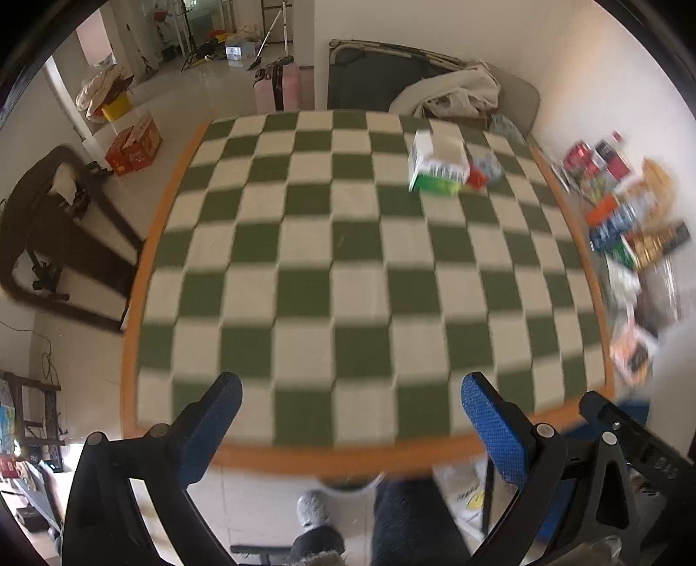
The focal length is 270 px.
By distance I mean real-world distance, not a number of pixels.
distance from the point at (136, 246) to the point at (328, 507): 1196 mm
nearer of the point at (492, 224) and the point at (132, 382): the point at (132, 382)
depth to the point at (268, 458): 273 mm
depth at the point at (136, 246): 694 mm
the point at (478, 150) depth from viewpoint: 513 mm
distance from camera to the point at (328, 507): 802 mm
